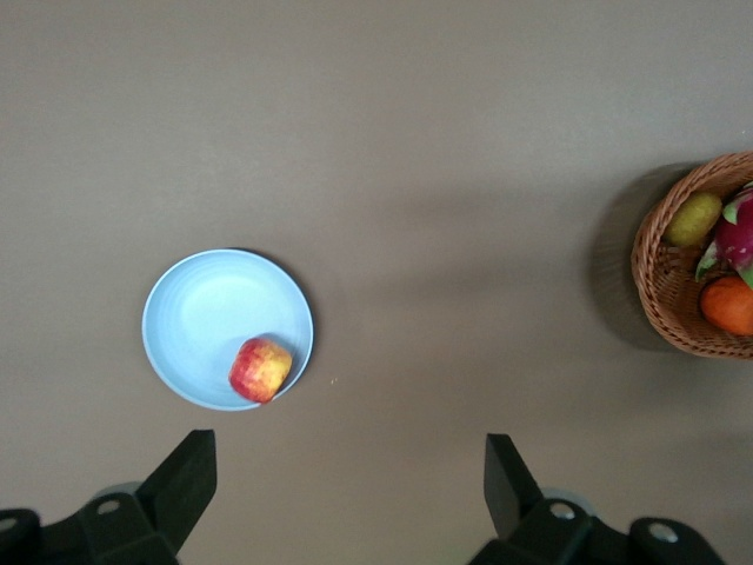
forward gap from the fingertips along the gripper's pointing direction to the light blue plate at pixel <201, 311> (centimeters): 38.7
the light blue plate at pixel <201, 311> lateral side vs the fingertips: left
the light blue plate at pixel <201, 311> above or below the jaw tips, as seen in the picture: above
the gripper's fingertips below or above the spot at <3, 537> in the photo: above
